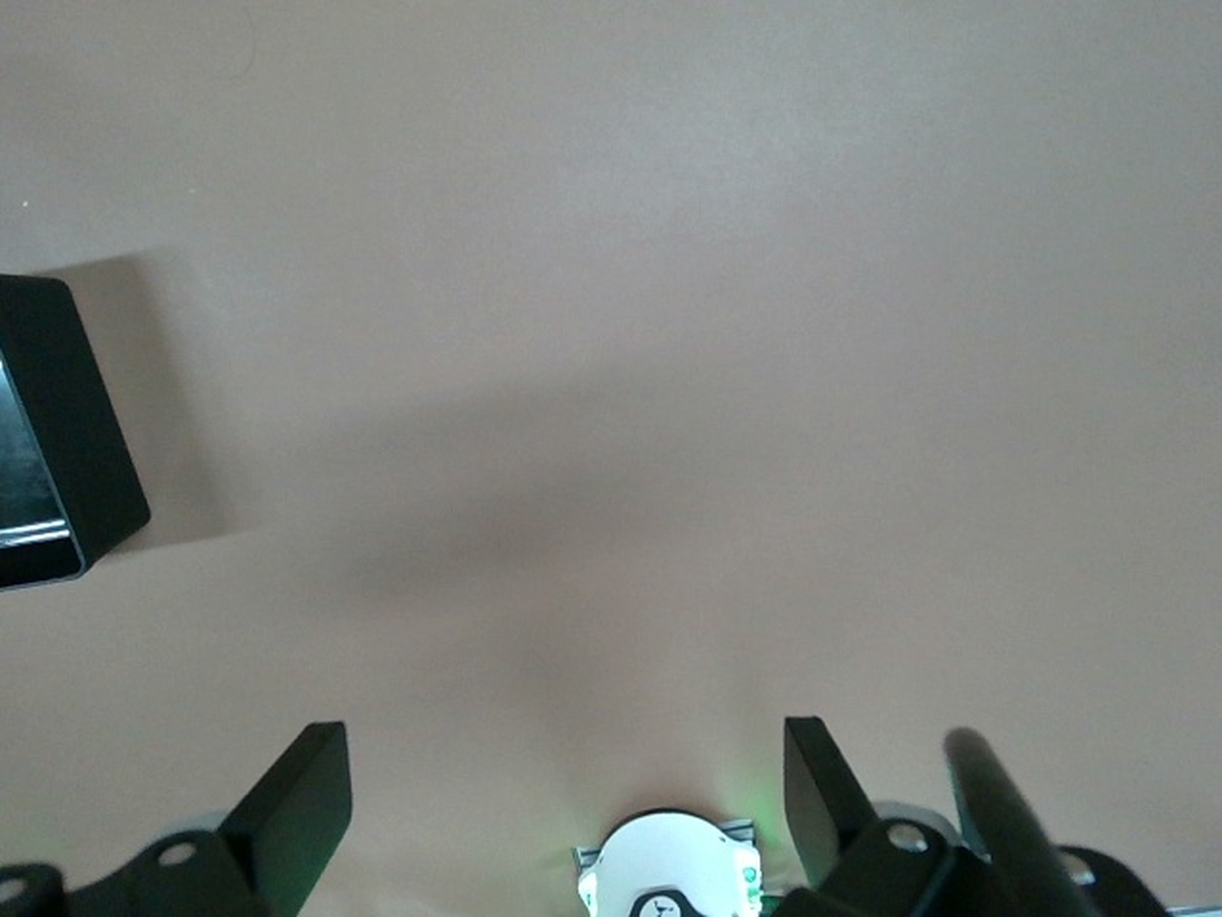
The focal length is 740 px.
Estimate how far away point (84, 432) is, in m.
0.58
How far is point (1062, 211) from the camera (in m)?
0.58
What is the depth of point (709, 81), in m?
0.56
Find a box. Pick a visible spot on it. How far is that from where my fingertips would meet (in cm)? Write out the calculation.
Where the fingertips would meet: pixel (567, 730), depth ~ 16.4 cm
Box: pixel (58, 440), depth ~ 54.9 cm
Ahead = object depth - fingertip depth = 54.9 - 16.4 = 38.5 cm
Right of the fingertips ~ -40.8 cm
Down from the fingertips ~ -7.6 cm
Total distance = sqrt(ahead**2 + right**2 + down**2) = sqrt(38.5**2 + (-40.8)**2 + (-7.6)**2) = 56.6 cm
